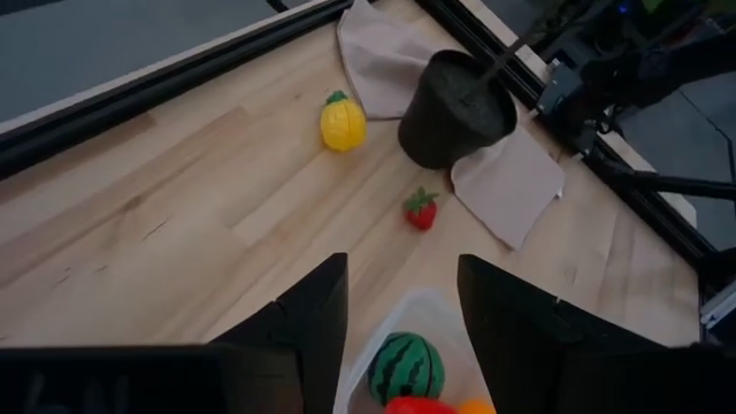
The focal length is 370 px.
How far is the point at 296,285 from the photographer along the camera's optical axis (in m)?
0.083

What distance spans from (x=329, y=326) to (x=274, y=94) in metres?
0.371

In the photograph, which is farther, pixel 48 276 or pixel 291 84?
pixel 291 84

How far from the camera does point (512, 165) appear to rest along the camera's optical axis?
53.7cm

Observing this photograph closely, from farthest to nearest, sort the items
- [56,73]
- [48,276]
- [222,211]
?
[56,73], [222,211], [48,276]

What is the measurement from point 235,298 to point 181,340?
4.8 cm

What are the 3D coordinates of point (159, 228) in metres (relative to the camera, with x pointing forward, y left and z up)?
(0.295, 0.168, -0.014)

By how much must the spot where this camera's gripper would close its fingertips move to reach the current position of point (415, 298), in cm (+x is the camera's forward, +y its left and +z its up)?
(16.5, -2.3, -4.5)

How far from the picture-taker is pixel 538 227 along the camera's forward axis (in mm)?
511

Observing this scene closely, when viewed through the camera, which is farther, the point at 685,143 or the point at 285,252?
the point at 685,143

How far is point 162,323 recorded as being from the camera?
26.9cm

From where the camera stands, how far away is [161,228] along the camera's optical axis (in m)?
0.296

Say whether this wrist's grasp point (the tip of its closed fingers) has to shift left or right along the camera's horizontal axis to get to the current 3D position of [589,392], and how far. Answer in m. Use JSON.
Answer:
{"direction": "right", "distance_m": 0.021}

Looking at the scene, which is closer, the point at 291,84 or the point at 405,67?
the point at 291,84

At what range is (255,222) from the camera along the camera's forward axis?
0.334 metres

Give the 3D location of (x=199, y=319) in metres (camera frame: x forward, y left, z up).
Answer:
(0.281, 0.130, -0.082)

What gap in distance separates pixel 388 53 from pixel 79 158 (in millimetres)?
360

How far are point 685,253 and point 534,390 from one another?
0.796m

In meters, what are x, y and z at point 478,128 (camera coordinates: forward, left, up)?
(0.400, -0.116, 0.089)

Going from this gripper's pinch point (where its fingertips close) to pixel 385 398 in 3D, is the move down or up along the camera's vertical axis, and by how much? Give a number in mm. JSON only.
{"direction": "down", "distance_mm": 122}

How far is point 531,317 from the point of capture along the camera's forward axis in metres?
0.067

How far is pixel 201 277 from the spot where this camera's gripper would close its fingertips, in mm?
236

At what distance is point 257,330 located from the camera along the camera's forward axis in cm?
6.3

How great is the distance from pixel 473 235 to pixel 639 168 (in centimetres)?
47.8

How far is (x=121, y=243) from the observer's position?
27.9cm

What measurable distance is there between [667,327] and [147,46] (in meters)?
1.664

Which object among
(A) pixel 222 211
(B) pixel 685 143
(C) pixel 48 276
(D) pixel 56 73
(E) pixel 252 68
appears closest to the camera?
(C) pixel 48 276
